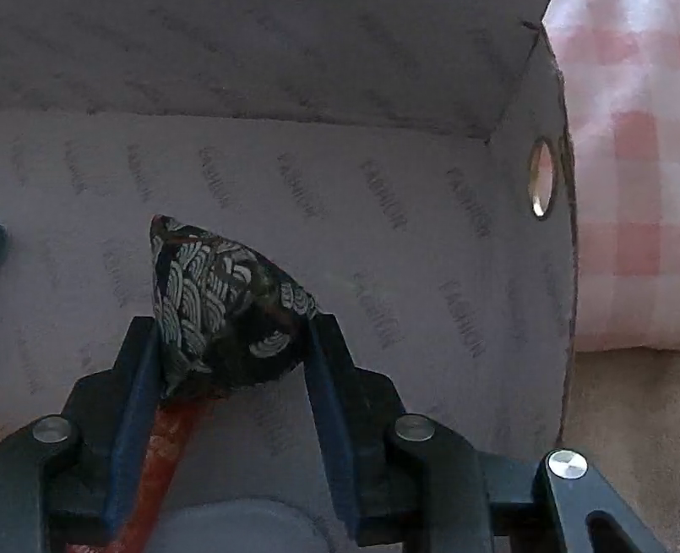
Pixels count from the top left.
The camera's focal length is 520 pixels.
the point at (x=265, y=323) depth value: 10.8 centimeters.
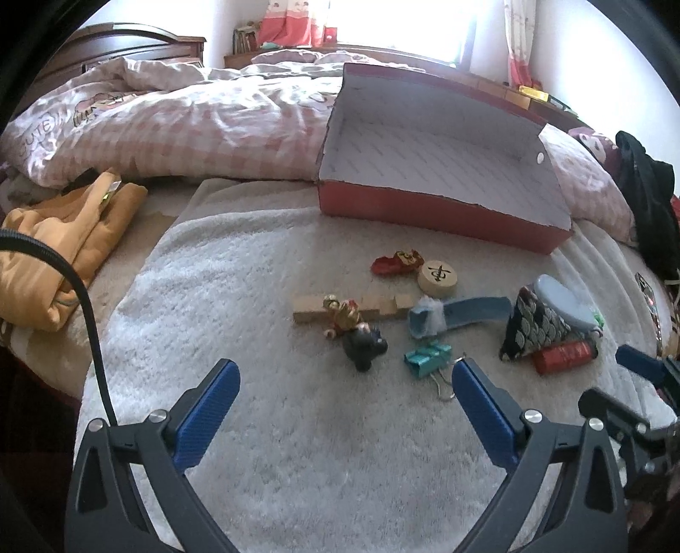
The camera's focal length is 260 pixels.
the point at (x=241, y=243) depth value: 21.4 centimeters.
